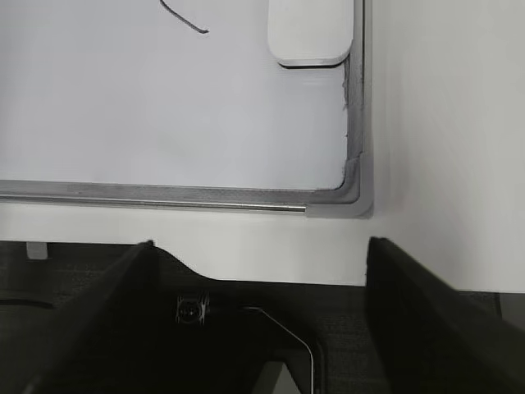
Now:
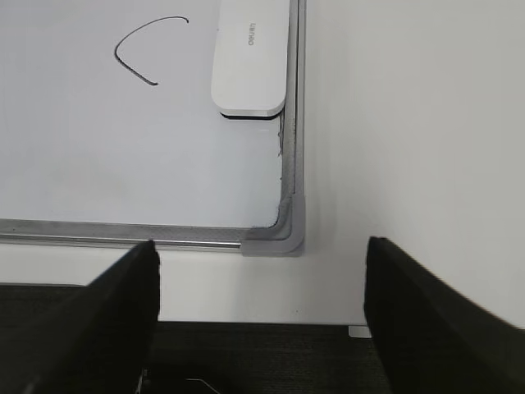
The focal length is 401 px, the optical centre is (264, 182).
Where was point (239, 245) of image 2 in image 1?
[304, 208]
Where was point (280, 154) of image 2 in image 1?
[345, 108]
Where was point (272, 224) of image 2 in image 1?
[338, 186]
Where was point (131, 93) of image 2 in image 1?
[181, 44]
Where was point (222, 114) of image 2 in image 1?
[280, 64]
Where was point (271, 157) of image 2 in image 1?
[336, 111]
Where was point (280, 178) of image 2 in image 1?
[347, 135]
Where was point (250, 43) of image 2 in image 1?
out of view
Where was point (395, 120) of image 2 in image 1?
[480, 61]
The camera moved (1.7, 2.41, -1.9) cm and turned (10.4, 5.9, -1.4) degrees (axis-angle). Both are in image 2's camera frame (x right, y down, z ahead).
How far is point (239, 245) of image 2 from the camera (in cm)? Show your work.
In image 1: (304, 208)
Lens distortion: small
Without the rotation = (304, 208) rotated by (-10.4, -5.9, 1.4) degrees = (261, 283)
Shift in y = 283 - 245 = 38 px
Pixels from centre = 283 - 182 = 101 px
Depth = (focal length * move down - pixels from centre * move ahead) / shift = (401 * 2.41 - 101 * (-1.9)) / 38 = (966.41 - (-191.9)) / 38 = 1158.31 / 38 = 30.5 cm
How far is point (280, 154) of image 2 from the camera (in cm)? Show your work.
In image 1: (345, 108)
Lens distortion: small
Without the rotation = (345, 108) rotated by (-10.4, -5.9, 1.4) degrees = (303, 184)
Shift in y = 184 - 154 = 30 px
Pixels from centre = 184 - 182 = 2 px
Depth = (focal length * move down - pixels from centre * move ahead) / shift = (401 * 2.41 - 2 * (-1.9)) / 30 = (966.41 - (-3.8)) / 30 = 970.21 / 30 = 32.3 cm
